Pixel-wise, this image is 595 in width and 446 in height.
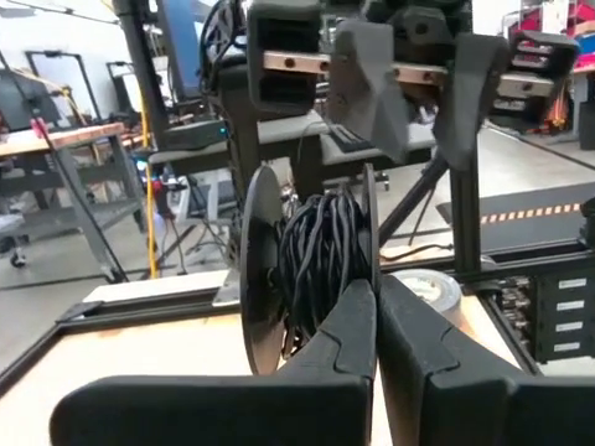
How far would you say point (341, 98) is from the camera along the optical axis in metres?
0.223

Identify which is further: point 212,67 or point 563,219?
point 563,219

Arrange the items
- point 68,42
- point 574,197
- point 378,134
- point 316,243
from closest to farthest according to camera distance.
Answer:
point 316,243 → point 378,134 → point 574,197 → point 68,42

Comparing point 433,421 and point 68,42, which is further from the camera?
point 68,42

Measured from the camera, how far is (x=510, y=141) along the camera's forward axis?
445.1 cm

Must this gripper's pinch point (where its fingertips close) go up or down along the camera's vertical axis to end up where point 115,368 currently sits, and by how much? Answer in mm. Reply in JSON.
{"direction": "down", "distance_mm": 200}

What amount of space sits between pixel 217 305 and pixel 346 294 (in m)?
0.656

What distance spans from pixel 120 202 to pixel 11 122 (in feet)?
3.769

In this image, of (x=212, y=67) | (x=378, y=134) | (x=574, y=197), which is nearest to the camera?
(x=378, y=134)

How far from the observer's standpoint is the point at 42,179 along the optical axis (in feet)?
10.752

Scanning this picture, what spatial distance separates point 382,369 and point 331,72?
17.4 cm

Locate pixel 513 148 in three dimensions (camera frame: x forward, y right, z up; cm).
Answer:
(416.9, 237.0, 82.5)

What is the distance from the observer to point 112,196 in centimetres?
338.3

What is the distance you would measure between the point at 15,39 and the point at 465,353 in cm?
545.8

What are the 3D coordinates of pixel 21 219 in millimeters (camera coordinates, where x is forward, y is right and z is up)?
(3227, -2060, 23)

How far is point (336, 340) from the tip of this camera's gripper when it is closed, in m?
0.042

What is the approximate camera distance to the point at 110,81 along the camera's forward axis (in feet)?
14.967

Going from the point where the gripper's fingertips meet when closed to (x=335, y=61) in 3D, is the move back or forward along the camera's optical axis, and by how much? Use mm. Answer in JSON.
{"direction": "forward", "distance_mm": 104}

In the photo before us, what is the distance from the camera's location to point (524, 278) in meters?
0.647

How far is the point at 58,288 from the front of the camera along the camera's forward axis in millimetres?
2916

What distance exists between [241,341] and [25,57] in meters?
4.672

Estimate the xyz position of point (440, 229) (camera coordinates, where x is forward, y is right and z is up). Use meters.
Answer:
(2.666, 0.983, -0.046)

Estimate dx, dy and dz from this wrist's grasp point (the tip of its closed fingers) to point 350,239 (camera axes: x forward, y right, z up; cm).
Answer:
(0.2, -0.7, 1.5)

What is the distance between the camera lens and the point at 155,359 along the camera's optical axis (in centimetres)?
63.2

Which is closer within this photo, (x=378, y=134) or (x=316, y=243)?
(x=316, y=243)

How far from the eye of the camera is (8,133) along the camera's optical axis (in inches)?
122.97

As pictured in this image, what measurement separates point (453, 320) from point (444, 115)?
0.408 metres
